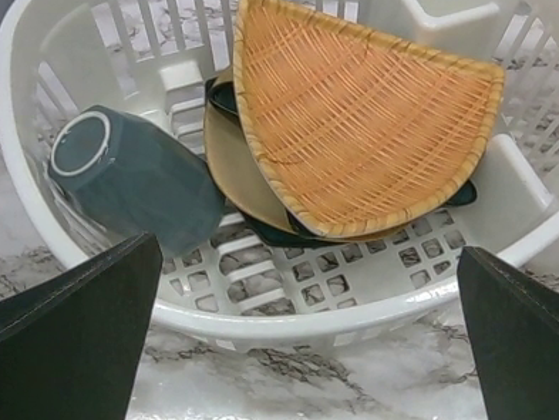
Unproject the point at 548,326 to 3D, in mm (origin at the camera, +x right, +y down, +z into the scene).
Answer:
(44, 19, 88)

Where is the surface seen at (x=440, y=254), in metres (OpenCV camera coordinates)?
(0.136, 0.037, 0.463)

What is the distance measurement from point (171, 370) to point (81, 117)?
19.7 cm

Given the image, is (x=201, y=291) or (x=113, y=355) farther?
(x=201, y=291)

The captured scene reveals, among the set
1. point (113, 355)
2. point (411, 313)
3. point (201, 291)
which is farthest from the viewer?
point (201, 291)

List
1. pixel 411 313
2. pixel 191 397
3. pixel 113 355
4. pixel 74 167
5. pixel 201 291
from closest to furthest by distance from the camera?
pixel 113 355 < pixel 411 313 < pixel 74 167 < pixel 191 397 < pixel 201 291

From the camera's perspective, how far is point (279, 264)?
0.463m

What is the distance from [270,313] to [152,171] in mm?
153

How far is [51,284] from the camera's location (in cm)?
12.0

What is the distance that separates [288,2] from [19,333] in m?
0.414

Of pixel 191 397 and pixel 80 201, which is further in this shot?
pixel 191 397

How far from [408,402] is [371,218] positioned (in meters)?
0.150

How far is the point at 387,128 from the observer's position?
1.469 ft

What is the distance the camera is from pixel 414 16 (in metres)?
0.460

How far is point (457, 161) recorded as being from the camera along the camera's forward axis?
413 millimetres

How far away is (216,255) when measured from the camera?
46.0 cm

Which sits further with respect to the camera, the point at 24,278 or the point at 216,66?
the point at 216,66

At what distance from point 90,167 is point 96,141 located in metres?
0.017

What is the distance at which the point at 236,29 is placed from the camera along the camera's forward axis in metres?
0.432

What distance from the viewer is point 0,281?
469 mm

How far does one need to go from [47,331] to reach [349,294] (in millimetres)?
367

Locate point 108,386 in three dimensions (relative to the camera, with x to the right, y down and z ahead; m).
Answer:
(-0.037, 0.038, 0.124)

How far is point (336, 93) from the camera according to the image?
460mm
